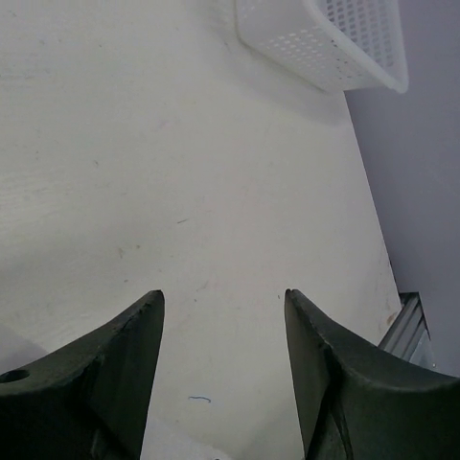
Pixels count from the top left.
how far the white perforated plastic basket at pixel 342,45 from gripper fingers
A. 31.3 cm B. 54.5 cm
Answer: A. 31.3 cm
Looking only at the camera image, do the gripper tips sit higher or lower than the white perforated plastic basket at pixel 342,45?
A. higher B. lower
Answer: B. lower
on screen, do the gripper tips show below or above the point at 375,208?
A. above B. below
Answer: B. below
